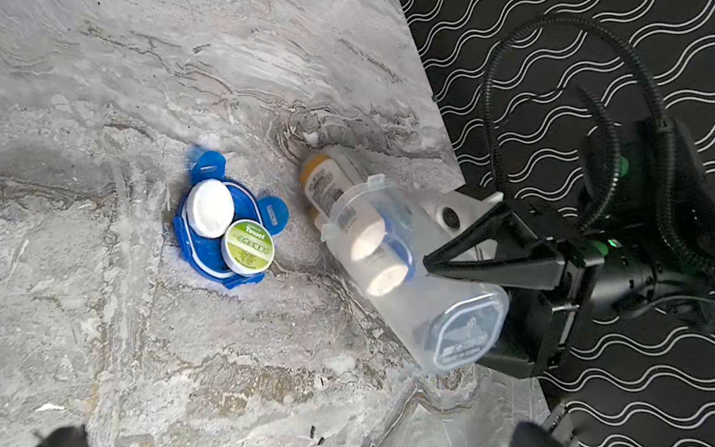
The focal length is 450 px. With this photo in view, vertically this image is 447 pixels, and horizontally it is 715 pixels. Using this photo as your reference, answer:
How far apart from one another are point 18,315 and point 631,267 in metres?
0.411

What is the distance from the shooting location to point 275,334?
15.29 inches

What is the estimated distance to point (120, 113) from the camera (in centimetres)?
33.6

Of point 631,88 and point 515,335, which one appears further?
point 631,88

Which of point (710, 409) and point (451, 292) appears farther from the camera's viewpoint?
point (710, 409)

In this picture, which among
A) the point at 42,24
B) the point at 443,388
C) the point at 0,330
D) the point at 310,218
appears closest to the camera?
the point at 0,330

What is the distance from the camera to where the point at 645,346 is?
634 mm

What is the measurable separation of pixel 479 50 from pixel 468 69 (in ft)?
0.102

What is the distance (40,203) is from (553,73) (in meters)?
0.642

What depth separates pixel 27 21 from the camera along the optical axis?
0.300m

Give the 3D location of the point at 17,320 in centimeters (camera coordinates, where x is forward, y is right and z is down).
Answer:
(25.3, -20.8, 5.6)

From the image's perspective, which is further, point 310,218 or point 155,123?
point 310,218

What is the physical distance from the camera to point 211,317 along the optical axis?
0.349 meters

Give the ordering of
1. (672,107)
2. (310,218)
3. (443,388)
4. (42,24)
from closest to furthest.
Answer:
1. (42,24)
2. (310,218)
3. (443,388)
4. (672,107)

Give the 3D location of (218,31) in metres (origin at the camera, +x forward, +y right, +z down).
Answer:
(0.434, -0.142, -0.183)

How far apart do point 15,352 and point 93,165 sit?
128mm

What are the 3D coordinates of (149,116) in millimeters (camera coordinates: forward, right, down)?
(354, -175, -84)

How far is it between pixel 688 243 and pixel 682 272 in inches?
0.87

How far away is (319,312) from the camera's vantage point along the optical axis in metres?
0.431

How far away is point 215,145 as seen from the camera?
39.5cm

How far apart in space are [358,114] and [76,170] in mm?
344

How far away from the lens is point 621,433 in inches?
26.24

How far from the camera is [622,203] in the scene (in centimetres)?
36.1
